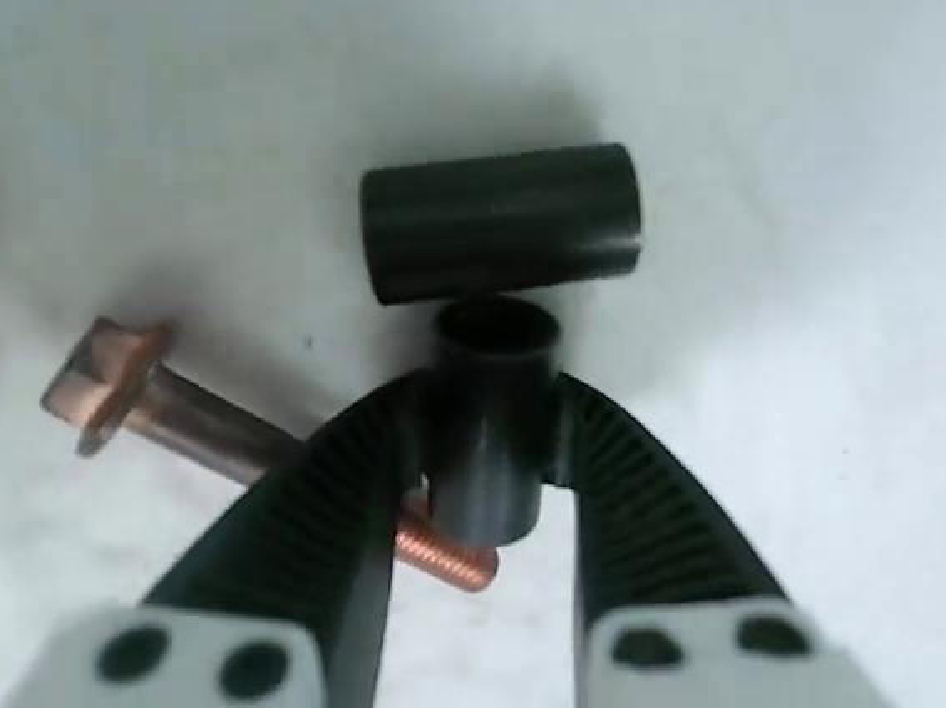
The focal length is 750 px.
- open gripper how much for the smooth black cylindrical sleeve at pixel (478, 226)? Reply in plain English.
- My estimate is 18 millimetres.
- Tell me the distance between the camera and the smooth black cylindrical sleeve at pixel (478, 226). Reply in plain English.
- It's 96 millimetres away.
- Length of the smooth black cylindrical sleeve at pixel (478, 226)? Reply in plain English.
- About 36 millimetres, I think.
